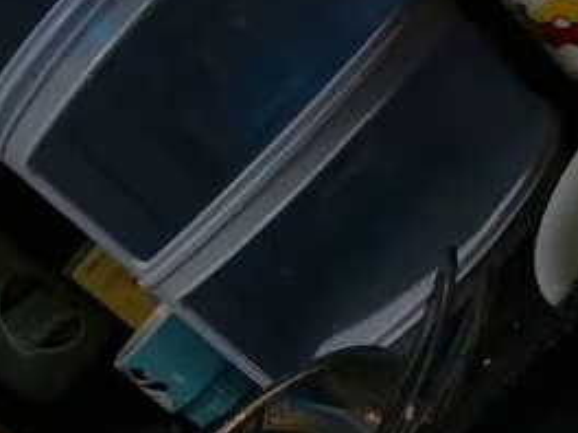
depth of the spot at [44, 276]	703 mm
the spot at [342, 361] camera range	219 mm
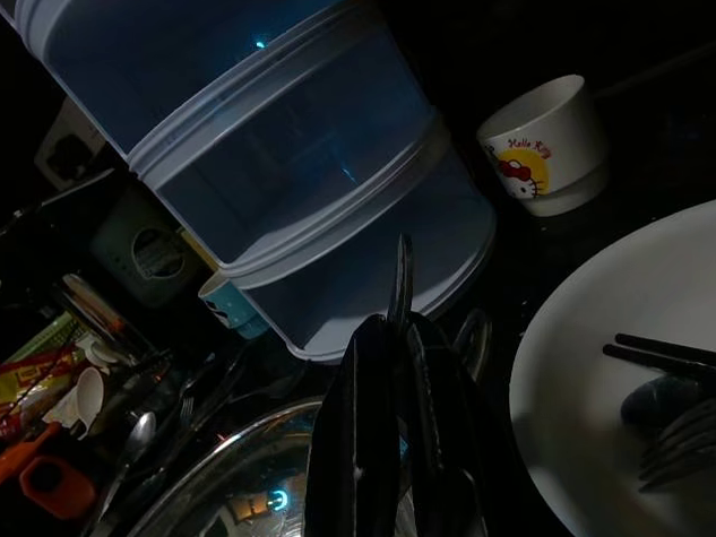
depth of the spot at [299, 328]	403 mm
the spot at [640, 462] camera range	164 mm
